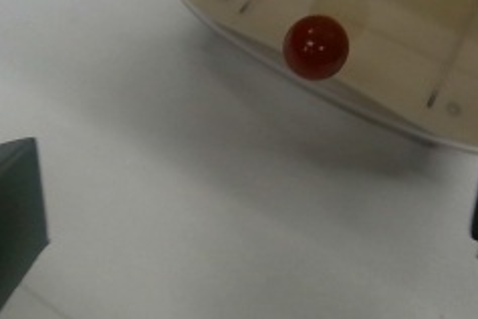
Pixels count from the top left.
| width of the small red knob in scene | 1.7 centimetres |
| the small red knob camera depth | 11.4 centimetres |
